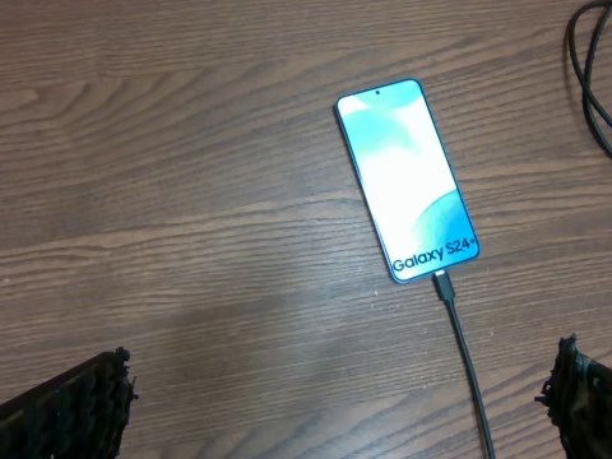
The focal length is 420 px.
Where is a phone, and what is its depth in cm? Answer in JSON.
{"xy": [412, 193], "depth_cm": 33.0}
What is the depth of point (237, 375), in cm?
30.6
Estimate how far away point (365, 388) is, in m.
0.313
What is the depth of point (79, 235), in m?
0.309
